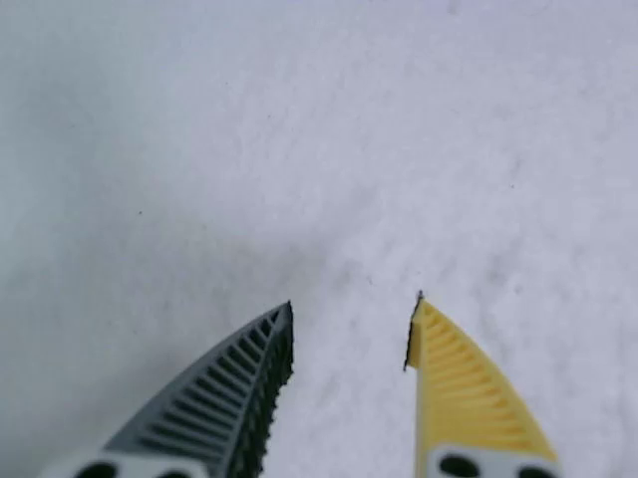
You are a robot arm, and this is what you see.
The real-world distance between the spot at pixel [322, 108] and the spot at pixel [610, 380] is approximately 136 millimeters.
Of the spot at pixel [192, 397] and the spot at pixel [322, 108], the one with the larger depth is the spot at pixel [322, 108].
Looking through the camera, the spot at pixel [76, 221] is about 156 millimeters away.
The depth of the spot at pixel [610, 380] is 151 millimeters.
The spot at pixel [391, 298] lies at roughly 154 millimeters from the camera.
